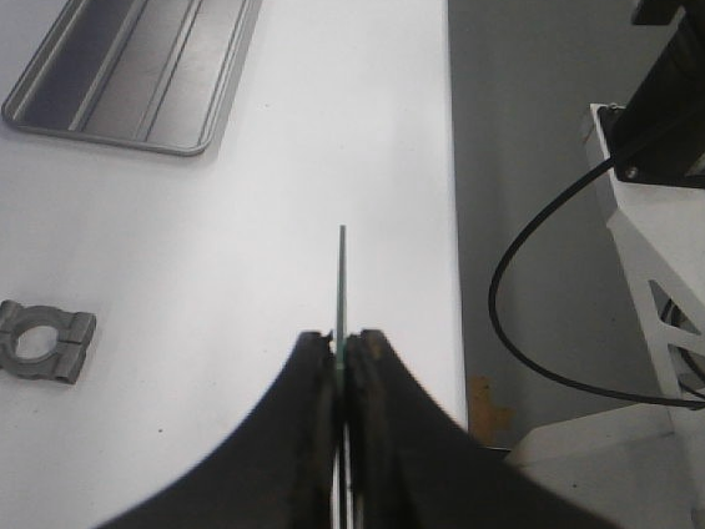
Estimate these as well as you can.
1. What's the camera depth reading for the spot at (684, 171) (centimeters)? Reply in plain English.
Its depth is about 48.1 centimeters.
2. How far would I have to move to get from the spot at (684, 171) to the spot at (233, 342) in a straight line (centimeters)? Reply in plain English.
They're about 36.5 centimeters apart.
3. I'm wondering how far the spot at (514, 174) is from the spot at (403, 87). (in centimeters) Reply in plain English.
Around 103.7 centimeters, point to point.
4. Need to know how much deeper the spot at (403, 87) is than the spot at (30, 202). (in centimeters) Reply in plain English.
That's about 12.5 centimeters.
